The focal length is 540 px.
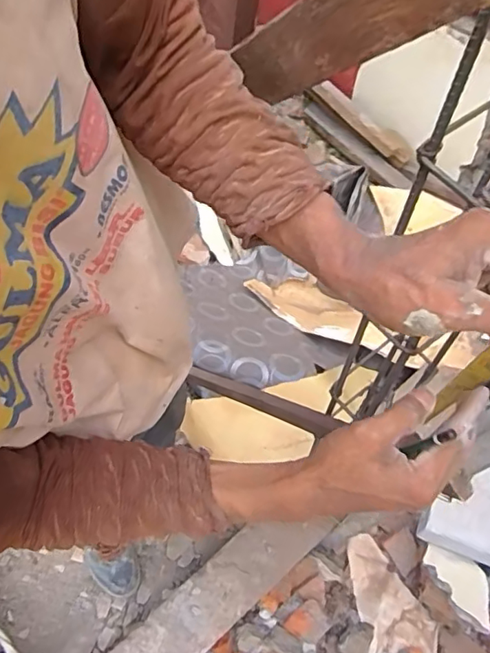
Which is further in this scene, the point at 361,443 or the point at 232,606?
the point at 232,606

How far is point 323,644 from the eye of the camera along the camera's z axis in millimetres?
1187

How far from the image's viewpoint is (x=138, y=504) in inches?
15.32

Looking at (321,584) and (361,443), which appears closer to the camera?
(361,443)

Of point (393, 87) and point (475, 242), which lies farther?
point (393, 87)

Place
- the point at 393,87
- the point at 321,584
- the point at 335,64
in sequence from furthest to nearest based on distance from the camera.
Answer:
the point at 393,87 > the point at 321,584 > the point at 335,64

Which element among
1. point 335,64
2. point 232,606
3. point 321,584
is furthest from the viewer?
point 321,584

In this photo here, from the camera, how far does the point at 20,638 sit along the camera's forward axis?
1.12 m

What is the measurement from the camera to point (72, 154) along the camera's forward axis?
0.28 meters

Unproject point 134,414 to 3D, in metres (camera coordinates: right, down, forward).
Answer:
(-0.099, 0.079, 0.472)

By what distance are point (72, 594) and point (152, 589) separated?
0.19 m

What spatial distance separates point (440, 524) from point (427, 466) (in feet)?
3.00

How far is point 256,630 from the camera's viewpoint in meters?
1.18

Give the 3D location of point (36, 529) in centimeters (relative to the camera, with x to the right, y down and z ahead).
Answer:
(-15.6, 15.2, 38.4)

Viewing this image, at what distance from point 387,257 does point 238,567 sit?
0.98 m

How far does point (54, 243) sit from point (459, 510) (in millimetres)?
1122

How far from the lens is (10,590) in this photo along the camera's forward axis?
3.833 feet

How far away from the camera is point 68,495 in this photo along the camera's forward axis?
0.39m

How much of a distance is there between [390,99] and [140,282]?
4.698ft

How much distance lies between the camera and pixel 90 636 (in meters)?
1.16

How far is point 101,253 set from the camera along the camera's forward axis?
1.191 feet

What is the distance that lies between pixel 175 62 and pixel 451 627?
4.327 ft

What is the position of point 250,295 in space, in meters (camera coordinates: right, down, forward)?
(0.012, -0.083, 1.534)
